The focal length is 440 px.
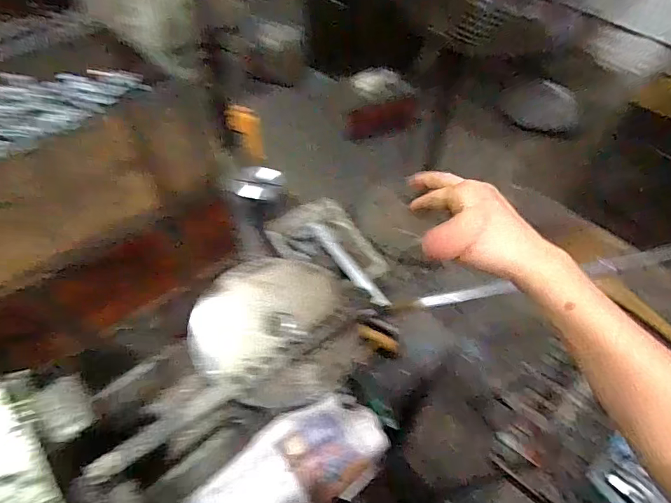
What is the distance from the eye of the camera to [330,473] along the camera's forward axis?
0.541 meters

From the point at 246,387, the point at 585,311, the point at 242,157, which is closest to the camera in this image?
the point at 585,311

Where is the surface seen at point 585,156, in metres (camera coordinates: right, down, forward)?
(1.115, -0.423, 1.943)

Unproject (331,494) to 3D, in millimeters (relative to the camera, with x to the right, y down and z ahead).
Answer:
(-5, 300, 539)

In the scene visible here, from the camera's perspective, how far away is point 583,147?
1.947m

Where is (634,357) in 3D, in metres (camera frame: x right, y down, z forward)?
(0.207, 0.074, 0.303)

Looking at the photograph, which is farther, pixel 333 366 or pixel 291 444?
pixel 291 444

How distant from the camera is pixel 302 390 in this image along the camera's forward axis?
465 millimetres

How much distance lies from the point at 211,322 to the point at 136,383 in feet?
0.347

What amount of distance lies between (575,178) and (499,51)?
2.238 ft

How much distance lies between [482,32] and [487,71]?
168mm

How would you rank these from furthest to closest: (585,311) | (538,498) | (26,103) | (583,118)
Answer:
(583,118)
(538,498)
(26,103)
(585,311)

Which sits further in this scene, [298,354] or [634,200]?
[634,200]

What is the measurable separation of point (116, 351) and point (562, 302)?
1.928ft

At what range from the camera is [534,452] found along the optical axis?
627 mm

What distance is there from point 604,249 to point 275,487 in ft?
5.381

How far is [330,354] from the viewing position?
1.591 feet

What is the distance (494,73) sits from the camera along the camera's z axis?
80.21 inches

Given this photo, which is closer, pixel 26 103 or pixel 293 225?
pixel 26 103

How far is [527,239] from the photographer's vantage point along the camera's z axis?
34.0 centimetres

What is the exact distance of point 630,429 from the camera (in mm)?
307

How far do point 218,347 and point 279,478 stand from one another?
0.175 meters

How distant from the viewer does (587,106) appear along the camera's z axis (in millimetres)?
1897
